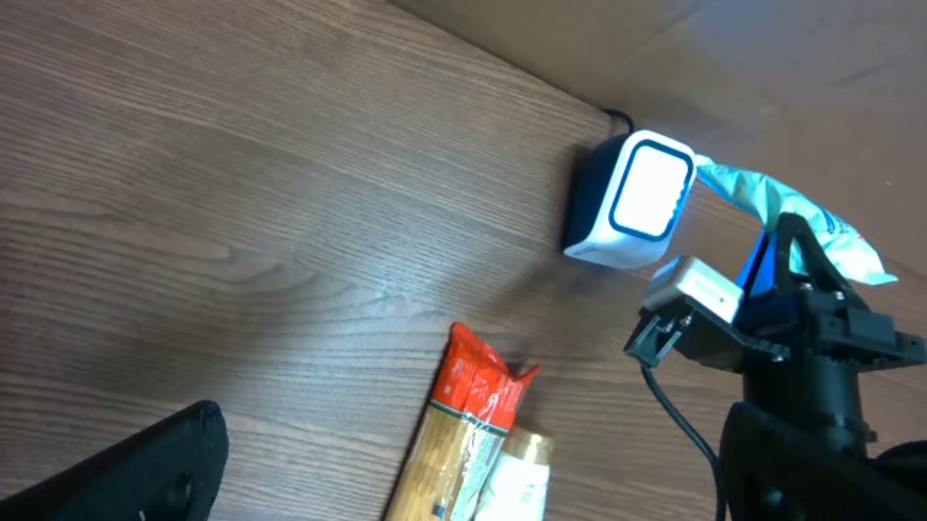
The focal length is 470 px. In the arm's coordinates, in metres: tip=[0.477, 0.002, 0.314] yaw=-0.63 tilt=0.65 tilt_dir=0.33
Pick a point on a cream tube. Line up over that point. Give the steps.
Cream tube: pixel (513, 498)
Where the gripper would land: (309, 325)
Gap right in the image: about 0.166 m
Gap up in the image: about -0.148 m
Image right, in the arm's axes = (cos(yaw), sin(yaw)) = (cos(-0.63), sin(-0.63)) = (0.808, -0.589)
Image up, in the arm's axes = (-sin(yaw), cos(yaw)) = (0.589, 0.808)
Move = gap right * image right + gap up * image up = 0.166 * (0.808, -0.589) + (-0.148) * (0.589, 0.808) = (0.047, -0.217) m
Target = tip + move = (0.477, 0.002) + (0.047, -0.217) = (0.524, -0.215) m
Distance to move = sqrt(0.047^2 + (-0.217)^2) = 0.222 m
Lined up already (within 0.02 m)? 0.222 >= 0.02, so no
